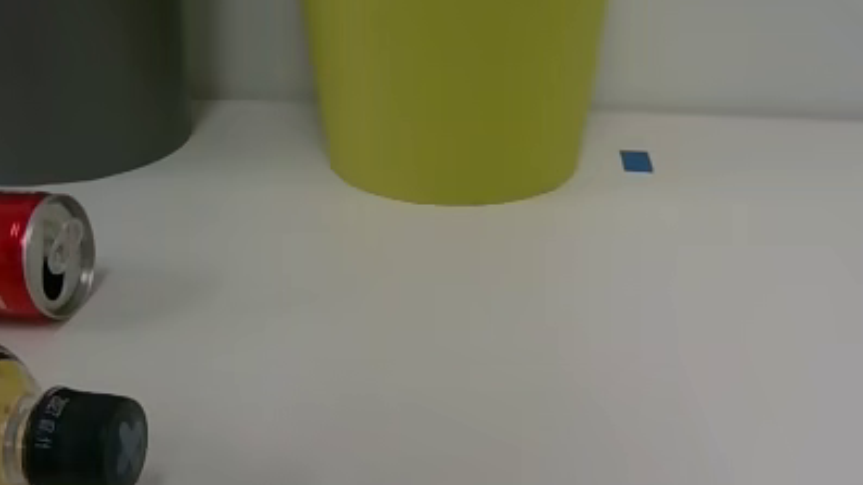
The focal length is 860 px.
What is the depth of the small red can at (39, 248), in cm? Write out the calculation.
True size ~ 5.0 cm
Edge pixels: (39, 194), (39, 318)
Apparent size = 318 - 194 = 124 px
Depth = focal length * true size / apparent size = 860 * 5.0 / 124 = 34.7 cm
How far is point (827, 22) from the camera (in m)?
0.62
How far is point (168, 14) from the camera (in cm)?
49.9
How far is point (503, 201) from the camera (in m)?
0.48
